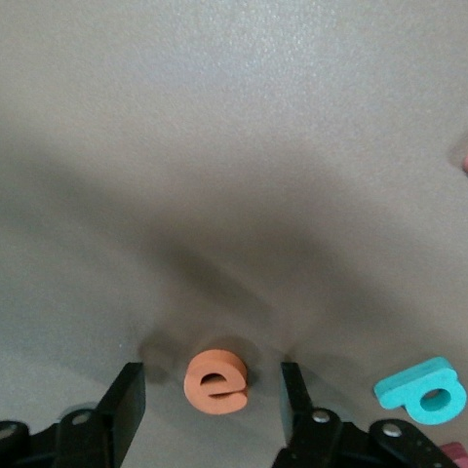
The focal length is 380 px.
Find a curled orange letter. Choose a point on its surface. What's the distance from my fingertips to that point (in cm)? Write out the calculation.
Where the fingertips would meet: pixel (211, 381), depth: about 16.4 cm
Curled orange letter: pixel (215, 379), depth: about 15.0 cm
Ahead = object depth - fingertip depth = 15.0 - 16.4 = -1.4 cm
Right of the fingertips: about 0.3 cm
Down from the fingertips: about -0.6 cm
Distance = sqrt(ahead^2 + right^2 + down^2) = sqrt((-1.4)^2 + 0.3^2 + (-0.6)^2) = 1.6 cm
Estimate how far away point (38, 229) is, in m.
0.140
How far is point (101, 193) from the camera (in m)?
0.135
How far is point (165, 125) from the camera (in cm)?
12.7
